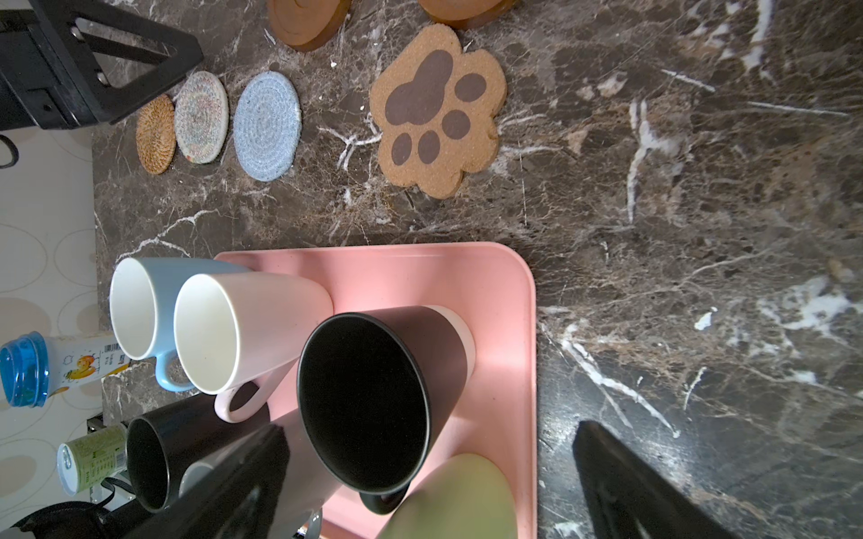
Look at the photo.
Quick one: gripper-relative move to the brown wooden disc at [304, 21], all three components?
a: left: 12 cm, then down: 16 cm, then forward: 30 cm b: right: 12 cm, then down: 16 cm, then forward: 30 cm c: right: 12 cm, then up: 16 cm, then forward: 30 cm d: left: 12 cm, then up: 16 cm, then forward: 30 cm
d
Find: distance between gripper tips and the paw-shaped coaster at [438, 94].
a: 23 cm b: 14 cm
a
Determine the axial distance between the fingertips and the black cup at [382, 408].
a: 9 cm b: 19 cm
a
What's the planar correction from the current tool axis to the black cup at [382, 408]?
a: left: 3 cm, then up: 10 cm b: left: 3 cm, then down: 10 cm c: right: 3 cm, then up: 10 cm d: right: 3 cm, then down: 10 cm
b
